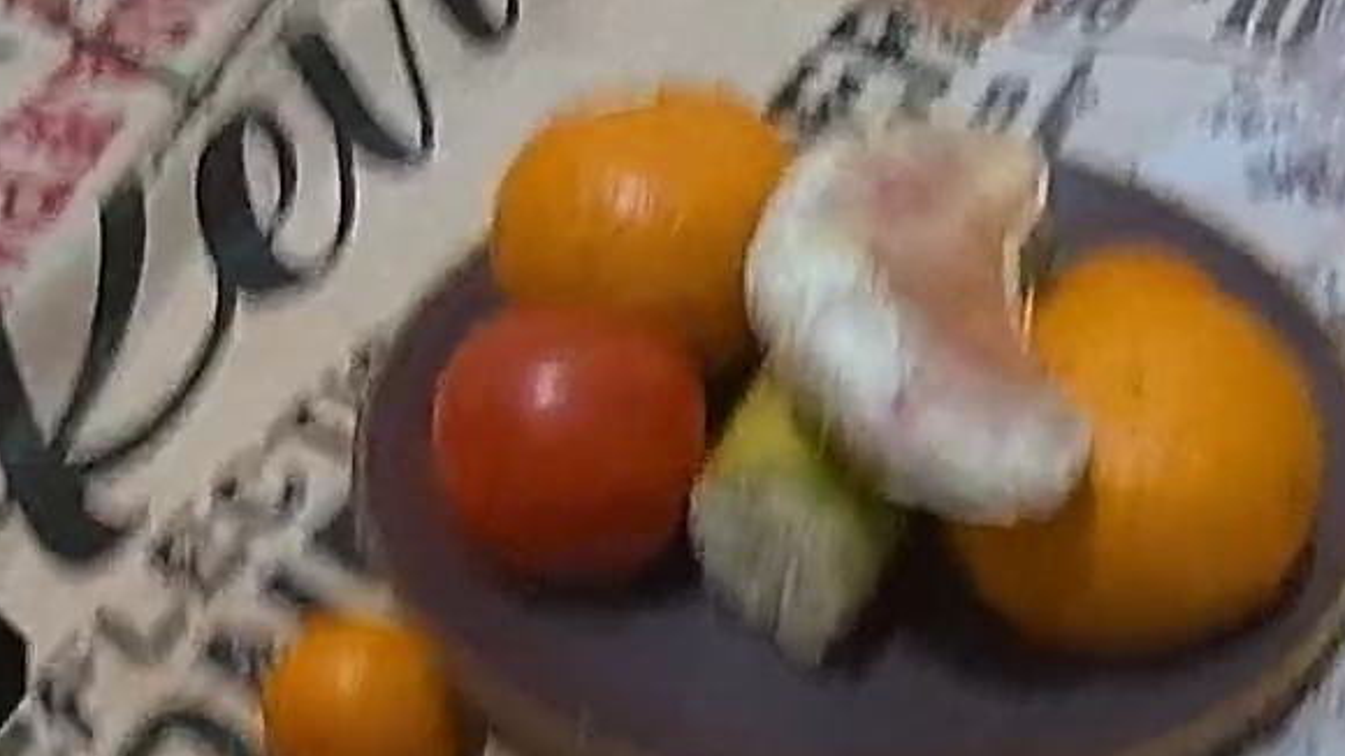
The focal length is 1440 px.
Operator: To move the peeled citrus farther from the frame's centre, would a right or left pan of the camera help?
[A] left
[B] right
Robot: [A] left
Operator: If the peeled citrus and the red tomato at [562, 430] swapped places, which way would the peeled citrus have to move across the image, left or right?
[A] left
[B] right
Robot: [A] left
